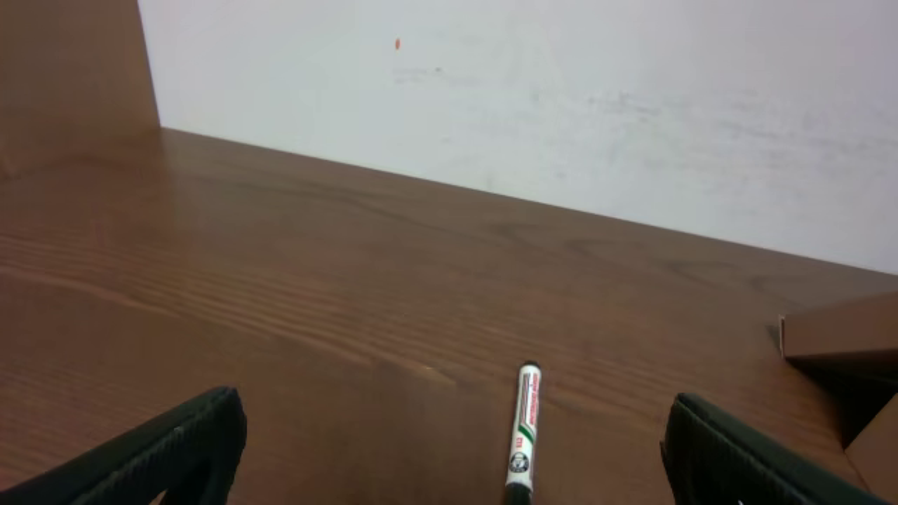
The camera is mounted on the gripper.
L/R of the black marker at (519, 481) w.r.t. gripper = right
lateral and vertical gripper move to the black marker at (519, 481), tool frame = right 3.7 centimetres, then down 15.2 centimetres
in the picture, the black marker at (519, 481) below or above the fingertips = below
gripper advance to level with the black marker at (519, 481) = 9.9 centimetres
